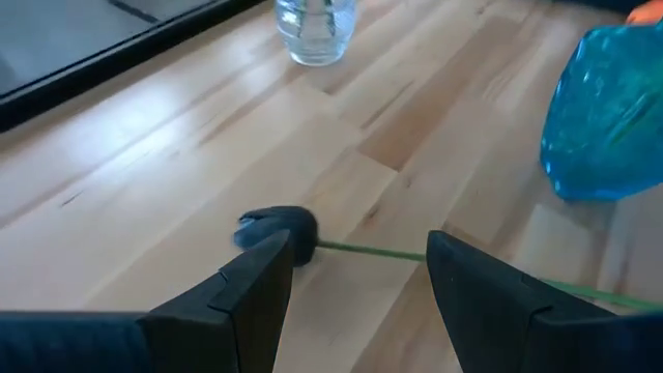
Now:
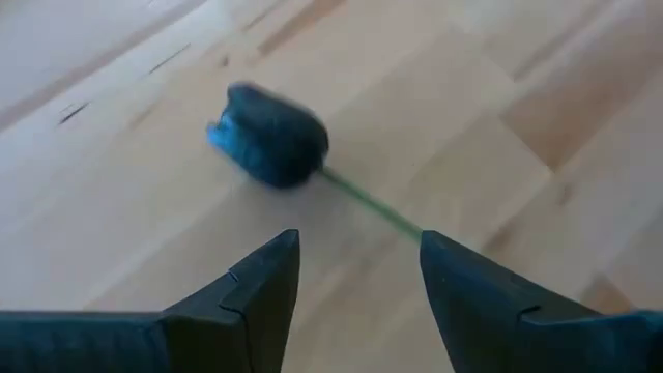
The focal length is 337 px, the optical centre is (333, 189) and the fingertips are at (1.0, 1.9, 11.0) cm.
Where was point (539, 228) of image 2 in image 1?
[395, 204]
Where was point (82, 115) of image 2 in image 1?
[78, 199]
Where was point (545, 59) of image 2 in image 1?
[380, 114]
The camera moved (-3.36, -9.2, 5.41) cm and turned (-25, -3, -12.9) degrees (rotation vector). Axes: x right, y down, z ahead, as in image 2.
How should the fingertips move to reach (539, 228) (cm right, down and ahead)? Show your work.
Match in image 1: (395, 204)
Lens distortion: small
Without the rotation = (395, 204) rotated by (25, 3, 12.9) degrees = (431, 68)
Shift in y = 68 - 228 = -160 px
Pixels from centre = 68 - 189 = -121 px
Depth = (focal length · move down - pixels from centre · move ahead) / shift = (337 · (-9.2) - (-121) · 5.41) / (-160) = (-3100.4 - (-654.61)) / (-160) = -2445.79 / (-160) = 15.3 cm
Right of the camera = (x - centre x) · depth / focal length = (539 - 333) · 15.3 / 337 = 9.4 cm
Down from the camera = (y - centre y) · depth / focal length = (228 - 189) · 15.3 / 337 = 1.8 cm
From the fingertips = (right, down, depth) - fingertips = (9.4, 1.8, 15.3) - (1.0, 1.9, 11.0) = (8.4, -0.1, 4.3) cm
Between the fingers? no
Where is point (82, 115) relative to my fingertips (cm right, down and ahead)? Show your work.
Match in image 1: (78, 199)
Lens distortion: small
Without the rotation = (78, 199) rotated by (25, 3, 12.9) degrees = (97, -16)
Shift in y = -16 - 115 = -131 px
Pixels from centre = -16 - 189 = -205 px
Depth = (focal length · move down - pixels from centre · move ahead) / shift = (337 · (-9.2) - (-205) · 5.41) / (-131) = (-3100.4 - (-1109.05)) / (-131) = -1991.35 / (-131) = 15.2 cm
Right of the camera ≈ -11.5 cm
Down from the camera ≈ -3.4 cm
From the fingertips = (right, down, depth) - fingertips = (-11.5, -3.4, 15.2) - (1.0, 1.9, 11.0) = (-12.5, -5.3, 4.2) cm
Between the fingers? no
